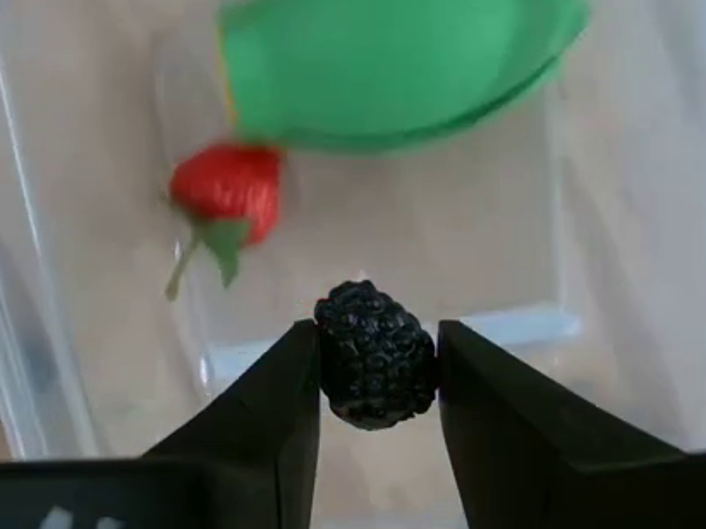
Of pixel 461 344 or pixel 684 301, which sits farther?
pixel 684 301

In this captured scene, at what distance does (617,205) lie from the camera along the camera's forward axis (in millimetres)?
172

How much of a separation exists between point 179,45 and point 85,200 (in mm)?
59

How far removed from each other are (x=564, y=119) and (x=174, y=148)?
0.393 feet

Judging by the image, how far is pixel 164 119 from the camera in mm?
171

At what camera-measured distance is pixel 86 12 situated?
164mm

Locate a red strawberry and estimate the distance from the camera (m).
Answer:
(229, 189), 0.144 m

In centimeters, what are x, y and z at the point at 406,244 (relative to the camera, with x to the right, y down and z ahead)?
(1.7, -0.6, 17.7)

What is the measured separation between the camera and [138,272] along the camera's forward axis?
183 mm

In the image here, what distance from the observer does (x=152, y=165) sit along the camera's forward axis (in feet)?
0.571

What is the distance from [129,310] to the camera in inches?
7.32

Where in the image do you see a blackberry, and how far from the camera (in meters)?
(375,352), 0.100 meters

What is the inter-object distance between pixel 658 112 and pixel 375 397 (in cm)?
12.8

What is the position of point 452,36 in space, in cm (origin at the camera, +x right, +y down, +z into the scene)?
(2.2, -5.1, 12.5)

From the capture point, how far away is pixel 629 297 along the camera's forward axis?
179mm

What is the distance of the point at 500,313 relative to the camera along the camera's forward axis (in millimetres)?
182

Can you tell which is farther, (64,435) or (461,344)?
(64,435)
